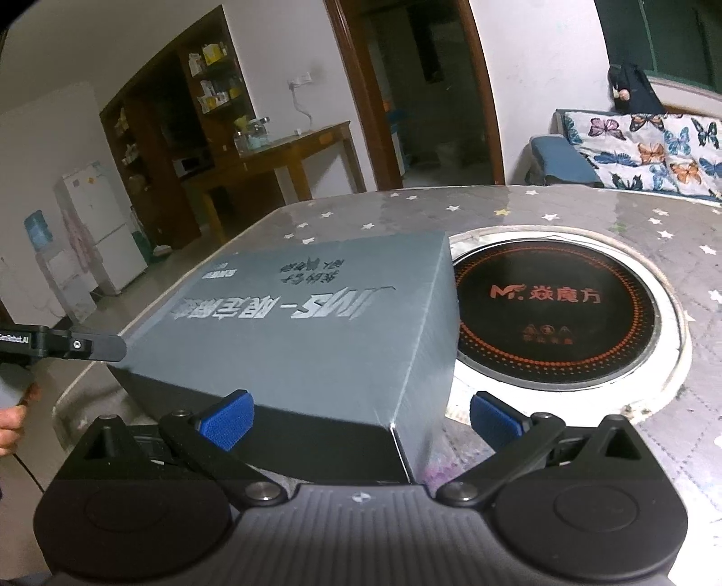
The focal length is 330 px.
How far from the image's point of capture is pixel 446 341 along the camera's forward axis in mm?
215

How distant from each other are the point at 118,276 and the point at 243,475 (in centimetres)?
368.7

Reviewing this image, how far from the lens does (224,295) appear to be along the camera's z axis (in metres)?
0.266

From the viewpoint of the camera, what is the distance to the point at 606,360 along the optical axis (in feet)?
0.679

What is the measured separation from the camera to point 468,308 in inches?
11.95

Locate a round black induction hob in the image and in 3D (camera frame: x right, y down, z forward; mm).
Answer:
[555,311], at (175, 0, 268)

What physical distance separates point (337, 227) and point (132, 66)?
11.607ft

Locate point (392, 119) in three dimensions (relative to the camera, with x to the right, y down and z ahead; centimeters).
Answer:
(32.0, -188.1, 292.7)

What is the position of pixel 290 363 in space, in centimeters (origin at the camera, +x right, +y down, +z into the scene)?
(-3.6, 2.7, 17.0)

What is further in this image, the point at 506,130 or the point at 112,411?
the point at 506,130

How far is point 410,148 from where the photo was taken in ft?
12.215

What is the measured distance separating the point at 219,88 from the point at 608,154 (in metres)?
2.933

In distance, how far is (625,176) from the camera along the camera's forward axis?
3.861 feet

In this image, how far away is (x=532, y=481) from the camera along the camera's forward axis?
0.175ft

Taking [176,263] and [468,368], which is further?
[176,263]

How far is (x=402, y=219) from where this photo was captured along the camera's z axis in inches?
20.75

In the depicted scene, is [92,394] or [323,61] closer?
[92,394]

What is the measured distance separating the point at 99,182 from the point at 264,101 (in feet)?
6.615
